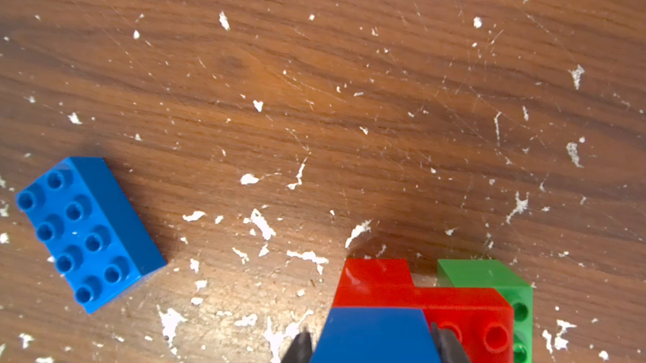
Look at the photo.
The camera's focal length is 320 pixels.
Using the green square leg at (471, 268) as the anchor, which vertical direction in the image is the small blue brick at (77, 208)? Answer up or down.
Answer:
Up.
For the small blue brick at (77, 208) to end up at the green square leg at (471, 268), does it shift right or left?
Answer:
Right.
